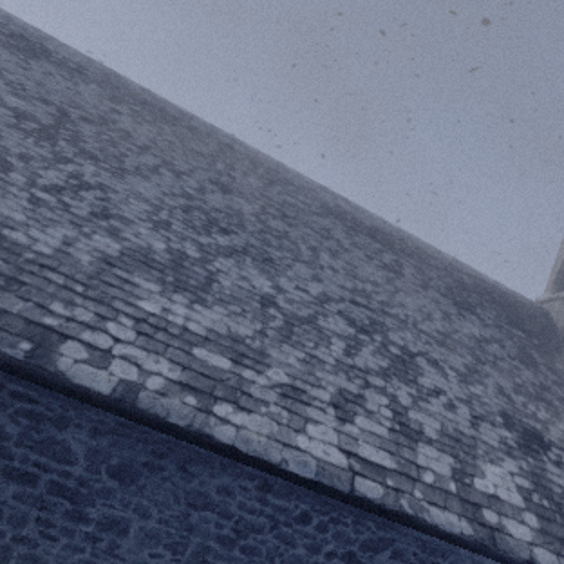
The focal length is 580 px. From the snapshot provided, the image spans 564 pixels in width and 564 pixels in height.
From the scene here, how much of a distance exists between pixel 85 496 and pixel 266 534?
2.16 meters

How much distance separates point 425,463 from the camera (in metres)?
8.35

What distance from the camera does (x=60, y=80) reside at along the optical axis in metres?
13.3

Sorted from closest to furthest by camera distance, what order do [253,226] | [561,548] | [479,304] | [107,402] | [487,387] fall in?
[107,402] → [561,548] → [487,387] → [253,226] → [479,304]

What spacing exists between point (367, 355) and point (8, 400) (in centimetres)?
535

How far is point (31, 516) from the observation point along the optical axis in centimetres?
688

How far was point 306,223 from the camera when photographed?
13.0 m

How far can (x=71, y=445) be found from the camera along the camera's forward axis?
706cm

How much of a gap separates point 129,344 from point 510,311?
1015 centimetres

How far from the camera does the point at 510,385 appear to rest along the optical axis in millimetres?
11264

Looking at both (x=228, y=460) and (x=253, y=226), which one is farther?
(x=253, y=226)

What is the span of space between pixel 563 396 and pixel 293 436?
24.4 ft

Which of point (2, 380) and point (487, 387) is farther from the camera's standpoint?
point (487, 387)

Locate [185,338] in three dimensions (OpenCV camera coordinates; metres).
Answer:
(-1.26, 0.83, 8.34)

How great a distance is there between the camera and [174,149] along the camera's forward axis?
42.7ft

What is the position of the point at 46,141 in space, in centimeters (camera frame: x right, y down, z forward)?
(-383, -230, 1084)

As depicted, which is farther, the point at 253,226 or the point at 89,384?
the point at 253,226

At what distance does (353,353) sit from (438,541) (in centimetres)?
336

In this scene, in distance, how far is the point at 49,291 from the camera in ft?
26.2

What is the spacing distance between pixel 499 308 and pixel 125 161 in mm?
9211

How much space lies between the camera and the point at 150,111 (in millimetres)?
14112

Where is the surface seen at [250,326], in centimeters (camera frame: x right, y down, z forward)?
(-42, 72, 916)

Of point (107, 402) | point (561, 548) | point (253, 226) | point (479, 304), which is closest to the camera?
point (107, 402)
